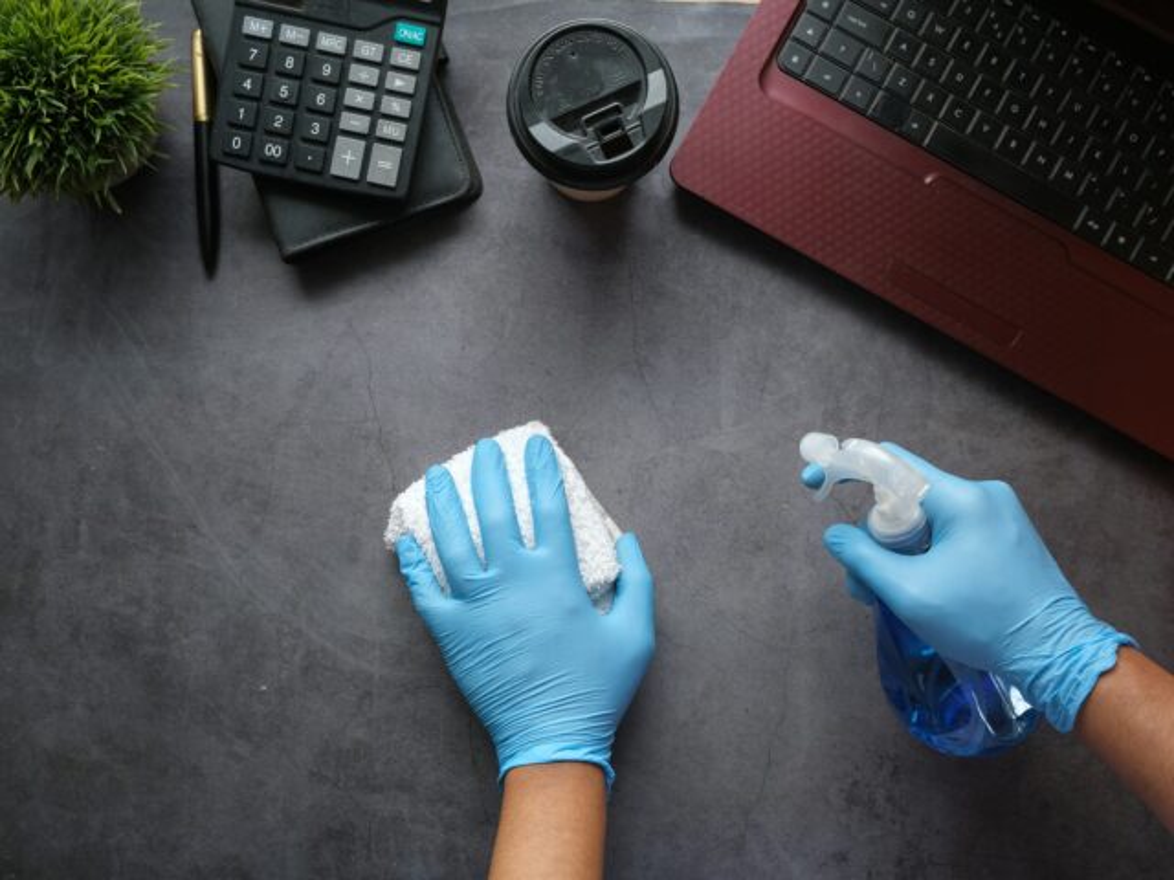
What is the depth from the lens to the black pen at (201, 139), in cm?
83.5
